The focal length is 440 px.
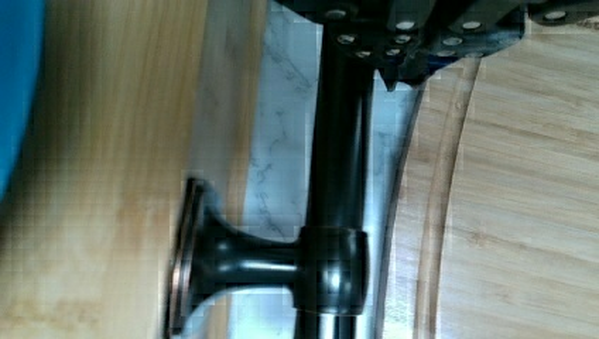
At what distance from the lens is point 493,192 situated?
21.6 centimetres

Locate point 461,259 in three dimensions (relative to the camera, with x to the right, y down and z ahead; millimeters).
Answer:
(74, 45, 209)

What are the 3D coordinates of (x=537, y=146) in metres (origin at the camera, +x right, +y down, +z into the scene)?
(0.117, -0.009, 0.221)

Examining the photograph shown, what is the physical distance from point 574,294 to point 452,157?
85 millimetres

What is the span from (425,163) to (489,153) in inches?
1.28

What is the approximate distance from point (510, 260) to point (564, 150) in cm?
6.3

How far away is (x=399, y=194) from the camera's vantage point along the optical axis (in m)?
0.217

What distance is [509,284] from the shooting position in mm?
207

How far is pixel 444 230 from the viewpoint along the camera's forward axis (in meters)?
0.213

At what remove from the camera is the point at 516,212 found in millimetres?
214

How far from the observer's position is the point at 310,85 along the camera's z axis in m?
0.236

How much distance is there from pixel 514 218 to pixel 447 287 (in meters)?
0.048

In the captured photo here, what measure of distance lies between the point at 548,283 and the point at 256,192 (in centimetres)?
14.8

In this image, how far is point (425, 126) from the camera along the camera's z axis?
222 mm

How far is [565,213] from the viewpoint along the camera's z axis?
21.4 cm

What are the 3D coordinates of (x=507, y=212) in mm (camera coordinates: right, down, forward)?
(99, 23, 214)

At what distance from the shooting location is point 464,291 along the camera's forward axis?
0.677 ft
